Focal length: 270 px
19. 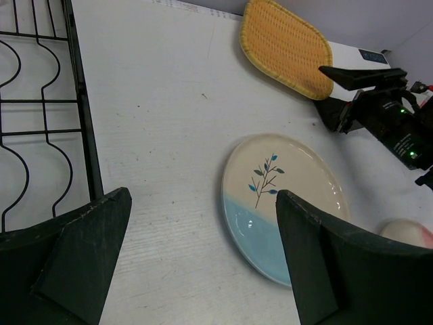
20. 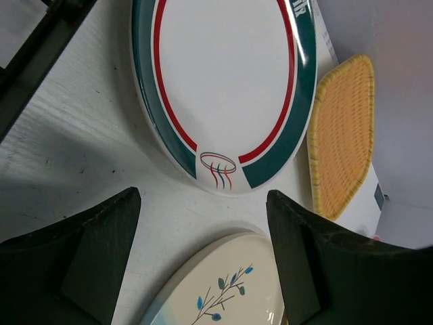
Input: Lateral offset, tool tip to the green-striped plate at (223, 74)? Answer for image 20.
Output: 14 mm to the right
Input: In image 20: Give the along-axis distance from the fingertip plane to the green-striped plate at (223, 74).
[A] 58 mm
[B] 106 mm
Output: [B]
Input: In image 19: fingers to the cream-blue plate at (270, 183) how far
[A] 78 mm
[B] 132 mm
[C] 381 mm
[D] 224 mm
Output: [D]
